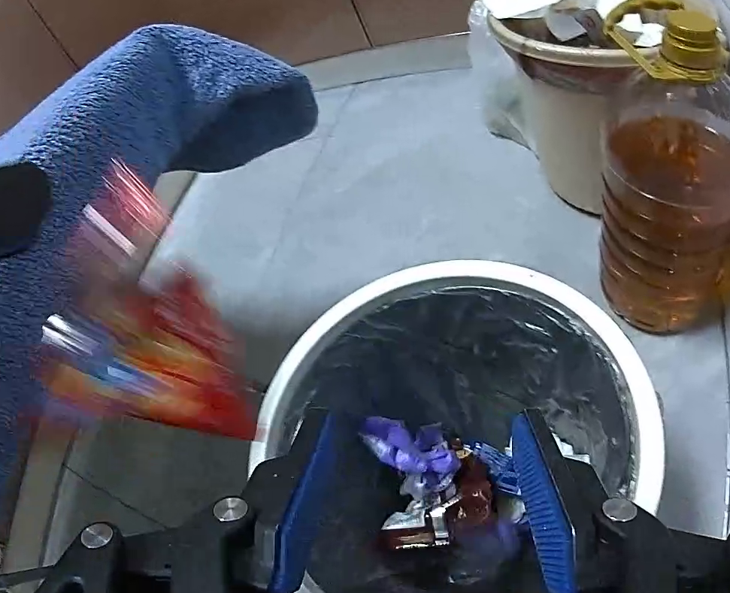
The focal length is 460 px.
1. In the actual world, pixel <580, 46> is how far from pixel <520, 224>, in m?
Approximately 0.266 m
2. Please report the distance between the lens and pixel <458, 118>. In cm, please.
Approximately 80.3 cm
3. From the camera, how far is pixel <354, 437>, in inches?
Approximately 13.5 in
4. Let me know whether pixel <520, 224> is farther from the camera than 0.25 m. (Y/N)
Y
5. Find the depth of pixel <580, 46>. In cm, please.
Approximately 44.8 cm
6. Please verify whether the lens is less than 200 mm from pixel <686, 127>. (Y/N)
N
